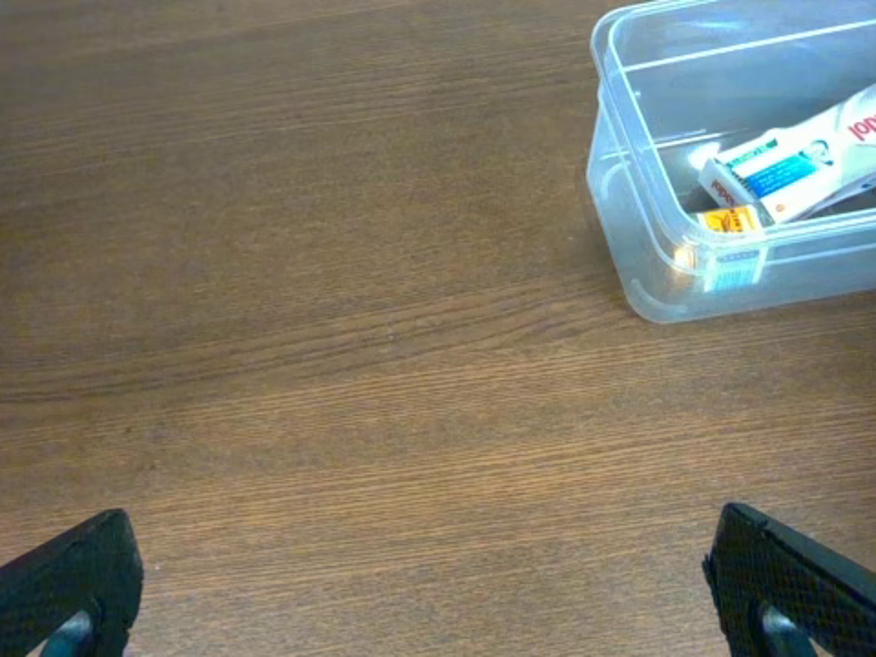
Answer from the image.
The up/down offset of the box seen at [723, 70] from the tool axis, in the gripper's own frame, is 5.9 centimeters up.
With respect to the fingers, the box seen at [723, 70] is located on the right.
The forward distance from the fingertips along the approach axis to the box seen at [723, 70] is 27.0 centimeters.
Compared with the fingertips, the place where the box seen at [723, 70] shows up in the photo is higher.
